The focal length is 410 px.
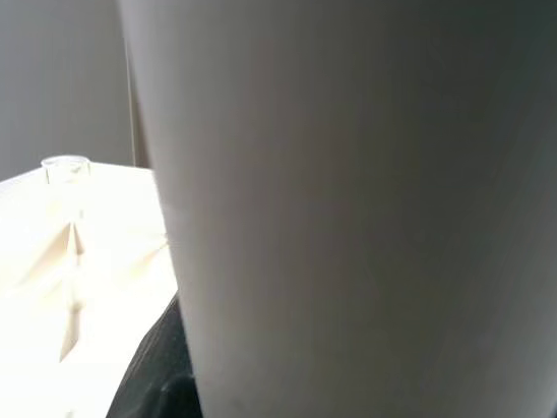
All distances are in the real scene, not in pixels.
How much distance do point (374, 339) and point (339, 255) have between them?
13 mm

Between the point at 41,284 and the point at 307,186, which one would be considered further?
the point at 41,284

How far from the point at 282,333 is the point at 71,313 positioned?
0.818ft

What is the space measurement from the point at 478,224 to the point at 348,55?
23 mm

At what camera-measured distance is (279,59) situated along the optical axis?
4.4cm

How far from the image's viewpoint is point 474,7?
3.8 centimetres

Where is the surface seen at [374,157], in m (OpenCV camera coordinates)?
(0.010, -0.006, 0.044)

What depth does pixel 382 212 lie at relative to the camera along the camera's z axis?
4.6 centimetres

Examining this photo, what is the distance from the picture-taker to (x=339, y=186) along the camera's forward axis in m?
0.046

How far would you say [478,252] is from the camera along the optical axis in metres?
0.047

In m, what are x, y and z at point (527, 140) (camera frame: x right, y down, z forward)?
(0.026, -0.007, 0.042)

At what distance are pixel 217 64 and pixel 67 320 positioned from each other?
0.843ft

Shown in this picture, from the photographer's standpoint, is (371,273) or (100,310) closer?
(371,273)

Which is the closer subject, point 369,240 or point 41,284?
point 369,240

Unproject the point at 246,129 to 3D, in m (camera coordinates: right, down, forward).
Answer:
(-0.004, -0.009, 0.047)

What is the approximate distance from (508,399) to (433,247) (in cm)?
2.9

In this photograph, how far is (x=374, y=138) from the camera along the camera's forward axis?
4.3 cm

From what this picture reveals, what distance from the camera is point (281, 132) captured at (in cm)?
4.6

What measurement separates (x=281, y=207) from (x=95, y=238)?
0.346 metres

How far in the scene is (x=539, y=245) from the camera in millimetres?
47

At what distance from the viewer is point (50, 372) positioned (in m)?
0.214
